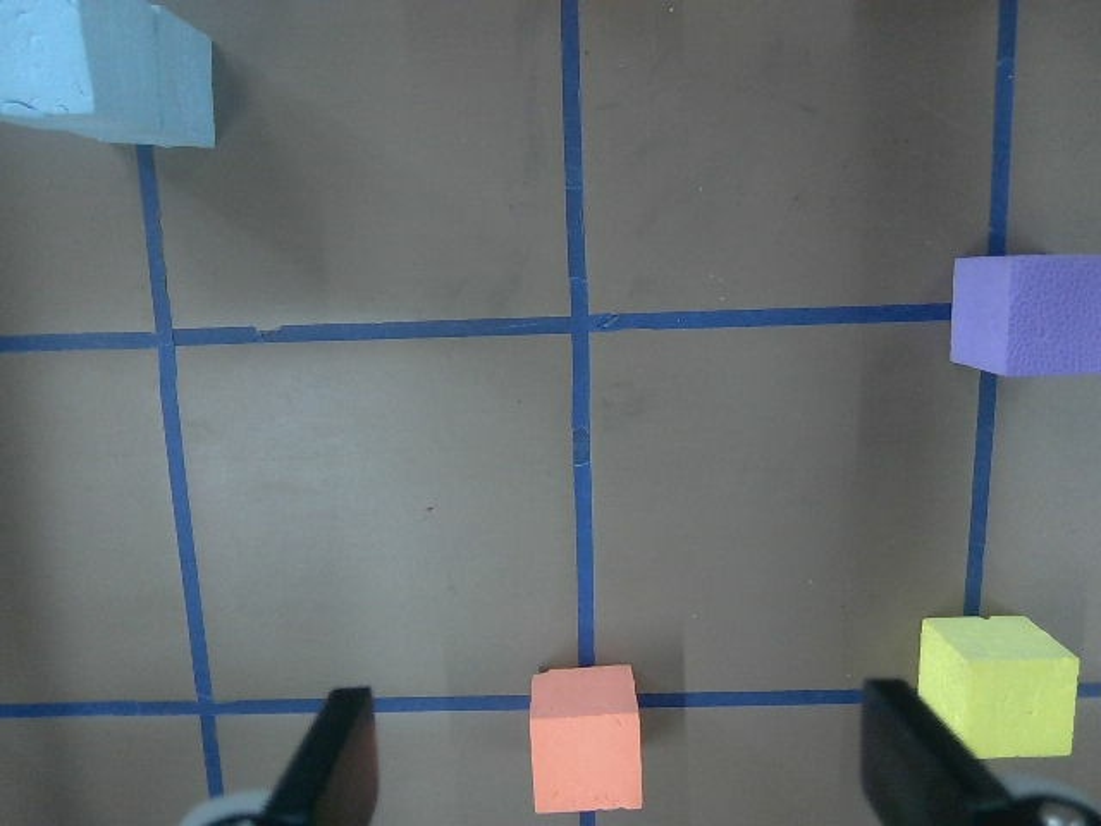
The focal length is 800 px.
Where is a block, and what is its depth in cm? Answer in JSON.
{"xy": [587, 732], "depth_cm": 44.3}
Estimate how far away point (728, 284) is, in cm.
45.8
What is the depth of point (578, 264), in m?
0.458
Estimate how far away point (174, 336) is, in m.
0.471
